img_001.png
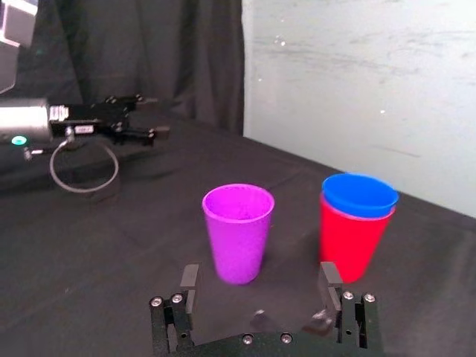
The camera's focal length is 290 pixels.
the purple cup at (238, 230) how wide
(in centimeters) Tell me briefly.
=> 5.5cm
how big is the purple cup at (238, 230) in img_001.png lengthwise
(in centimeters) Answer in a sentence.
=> That's around 9.5cm.
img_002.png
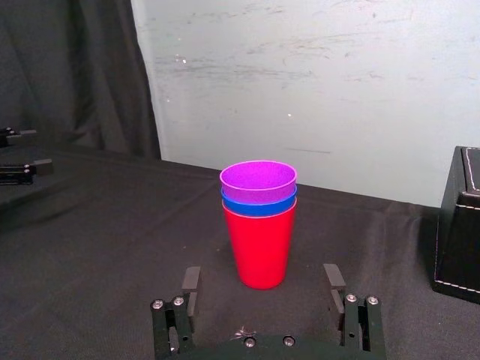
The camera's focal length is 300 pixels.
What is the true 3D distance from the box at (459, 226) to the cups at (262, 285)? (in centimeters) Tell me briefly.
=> Close to 16.4cm.
